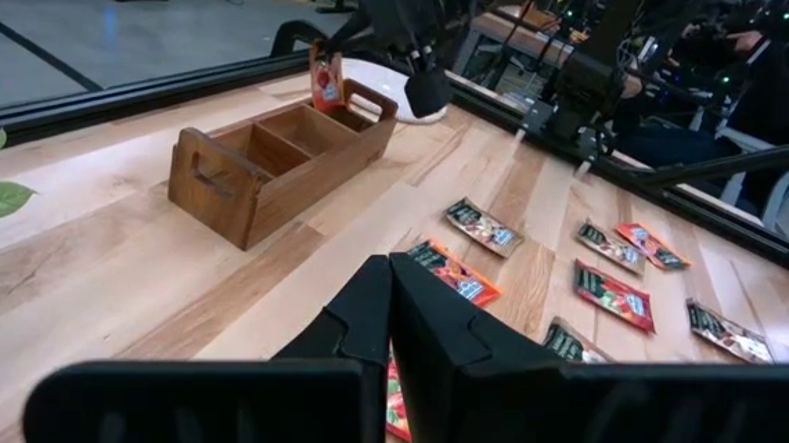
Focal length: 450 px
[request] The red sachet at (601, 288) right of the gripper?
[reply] yes
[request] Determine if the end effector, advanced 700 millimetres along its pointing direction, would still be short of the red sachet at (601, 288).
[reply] no
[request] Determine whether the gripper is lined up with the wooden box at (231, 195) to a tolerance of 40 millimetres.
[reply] no
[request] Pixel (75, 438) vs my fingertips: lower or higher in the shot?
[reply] lower
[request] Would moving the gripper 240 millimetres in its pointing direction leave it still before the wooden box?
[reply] no
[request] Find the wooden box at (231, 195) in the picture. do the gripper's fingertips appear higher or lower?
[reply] lower
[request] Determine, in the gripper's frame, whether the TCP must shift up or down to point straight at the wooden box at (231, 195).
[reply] down
